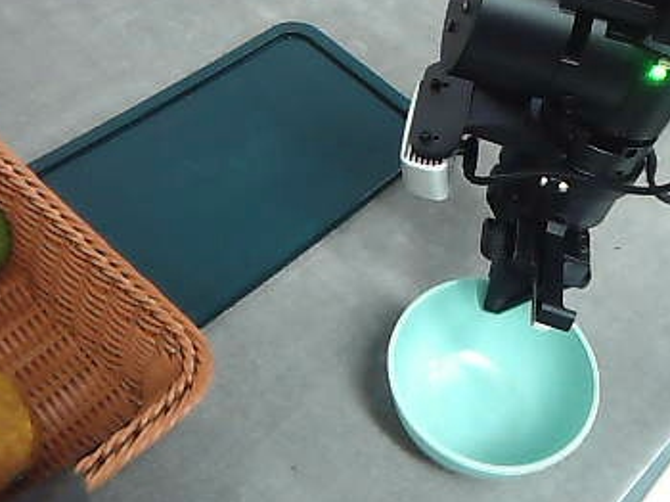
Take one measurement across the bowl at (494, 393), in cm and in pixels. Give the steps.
Real span: about 12.2 cm
Edges: (392, 336), (584, 435)
Span in pixels = sqrt((584 - 392)^2 + (435 - 336)^2) = 216 px
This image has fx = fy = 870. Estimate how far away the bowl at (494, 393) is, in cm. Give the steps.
Depth = focal length * real span / span in pixels = 870 * 12.2 / 216 = 49.1 cm
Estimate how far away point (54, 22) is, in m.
0.649
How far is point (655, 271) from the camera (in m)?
0.611
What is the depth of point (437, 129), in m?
0.417
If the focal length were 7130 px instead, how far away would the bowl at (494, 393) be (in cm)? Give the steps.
Depth = focal length * real span / span in pixels = 7130 * 12.2 / 216 = 402.7 cm
